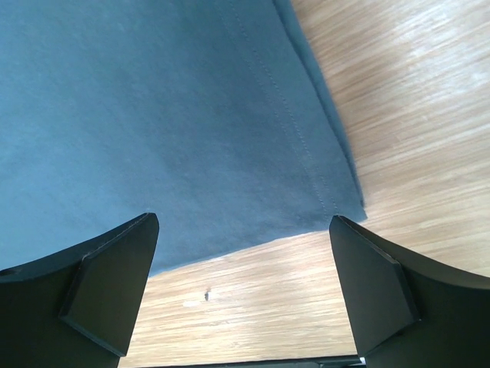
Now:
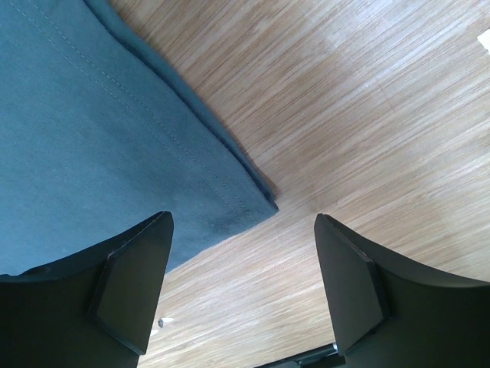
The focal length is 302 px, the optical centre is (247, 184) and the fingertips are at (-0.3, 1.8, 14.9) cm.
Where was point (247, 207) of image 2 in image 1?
[338, 209]
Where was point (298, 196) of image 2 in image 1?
[386, 210]
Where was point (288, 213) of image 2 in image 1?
[371, 223]
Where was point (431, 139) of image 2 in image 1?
out of view
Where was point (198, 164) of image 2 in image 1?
[310, 160]
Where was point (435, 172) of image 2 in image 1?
out of view
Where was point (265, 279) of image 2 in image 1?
[323, 279]
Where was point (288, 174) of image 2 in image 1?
[386, 188]
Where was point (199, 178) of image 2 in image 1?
[304, 172]
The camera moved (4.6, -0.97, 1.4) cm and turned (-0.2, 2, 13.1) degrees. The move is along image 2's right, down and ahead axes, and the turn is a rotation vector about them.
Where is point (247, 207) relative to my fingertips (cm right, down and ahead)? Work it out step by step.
Same point in image 1: (338, 209)
Lens distortion: small
Without the rotation = (338, 209) rotated by (0.2, -2, -13.1) degrees = (330, 188)
Parallax in x = 330 − 247 = 83 px
Pixels from centre = 330 − 247 = 83 px
Depth = (focal length × move right − pixels from centre × move ahead) ÷ parallax = (302 × 4.6 − 83 × 1.4) ÷ 83 = (1389.2 − 116.2) ÷ 83 = 1273 ÷ 83 = 15.3 cm
Right of the camera = (x − centre x) × depth ÷ focal length = (247 − 247) × 15.3 ÷ 302 = 0.0 cm
Down from the camera = (y − centre y) × depth ÷ focal length = (207 − 184) × 15.3 ÷ 302 = 1.2 cm
From the fingertips = (right, down, depth) − fingertips = (0.0, 1.2, 15.3) − (-0.3, 1.8, 14.9) = (0.3, -0.6, 0.4) cm
Between the fingers? maybe
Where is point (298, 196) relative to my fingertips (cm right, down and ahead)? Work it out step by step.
Same point in image 1: (386, 210)
Lens distortion: small
Without the rotation = (386, 210) rotated by (0.2, -2, -13.1) degrees = (376, 178)
Parallax in x = 376 − 298 = 78 px
Pixels from centre = 376 − 247 = 129 px
Depth = (focal length × move right − pixels from centre × move ahead) ÷ parallax = (302 × 4.6 − 129 × 1.4) ÷ 78 = (1389.2 − 180.6) ÷ 78 = 1208.6 ÷ 78 = 15.5 cm
Right of the camera = (x − centre x) × depth ÷ focal length = (298 − 247) × 15.5 ÷ 302 = 2.6 cm
Down from the camera = (y − centre y) × depth ÷ focal length = (196 − 184) × 15.5 ÷ 302 = 0.6 cm
From the fingertips = (right, down, depth) − fingertips = (2.6, 0.6, 15.5) − (-0.3, 1.8, 14.9) = (2.9, -1.2, 0.6) cm
Between the fingers? maybe
